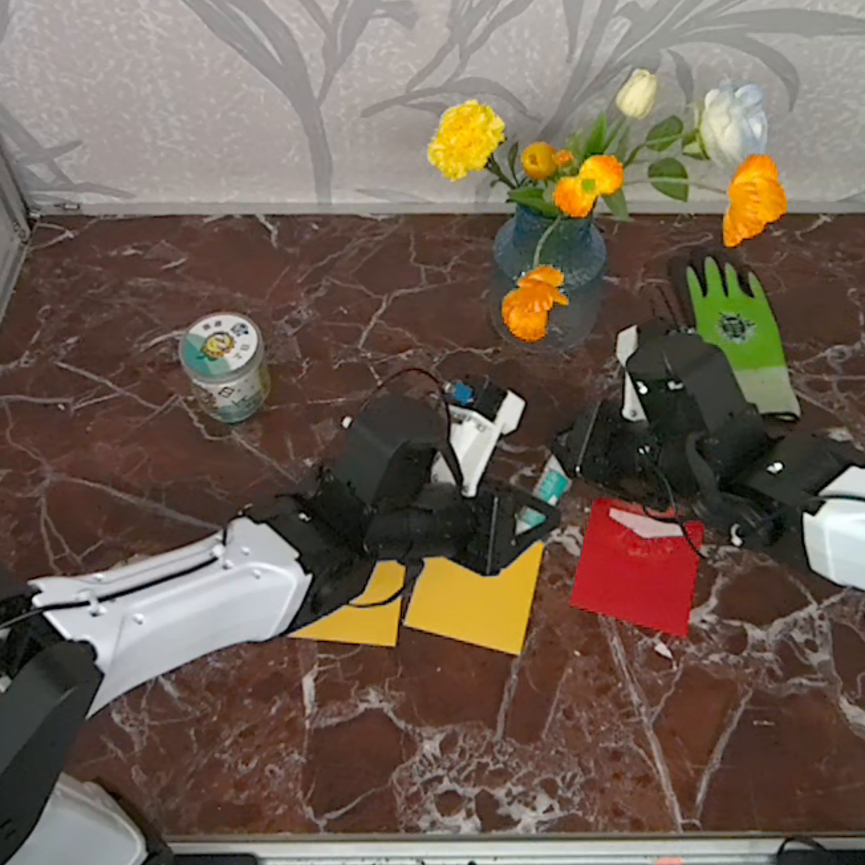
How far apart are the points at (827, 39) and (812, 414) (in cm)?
41.8
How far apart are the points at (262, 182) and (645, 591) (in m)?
0.679
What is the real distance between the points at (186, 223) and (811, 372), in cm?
76.3
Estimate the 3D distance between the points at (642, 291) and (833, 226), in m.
0.277
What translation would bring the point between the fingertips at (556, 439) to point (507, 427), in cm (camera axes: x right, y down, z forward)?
-4.8, -2.1, -7.6
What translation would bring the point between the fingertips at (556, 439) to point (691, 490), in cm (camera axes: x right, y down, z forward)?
7.3, 0.9, -17.7
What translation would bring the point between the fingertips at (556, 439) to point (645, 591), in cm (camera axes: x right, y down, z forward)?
9.2, 15.4, 7.0
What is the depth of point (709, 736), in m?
0.837
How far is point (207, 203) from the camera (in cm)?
127.1
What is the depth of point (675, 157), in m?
0.901
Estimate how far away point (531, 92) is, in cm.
114.6
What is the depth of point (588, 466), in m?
0.746
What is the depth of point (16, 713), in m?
0.436
